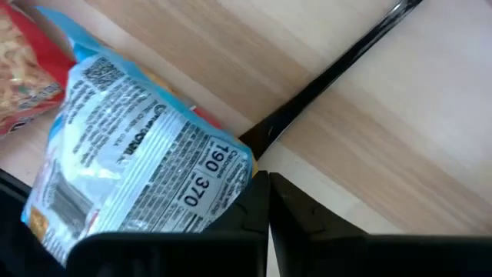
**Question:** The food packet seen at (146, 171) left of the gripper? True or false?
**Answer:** true

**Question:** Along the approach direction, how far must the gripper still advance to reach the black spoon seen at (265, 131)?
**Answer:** approx. 2 cm

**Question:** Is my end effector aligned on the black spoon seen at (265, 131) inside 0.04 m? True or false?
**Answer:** true

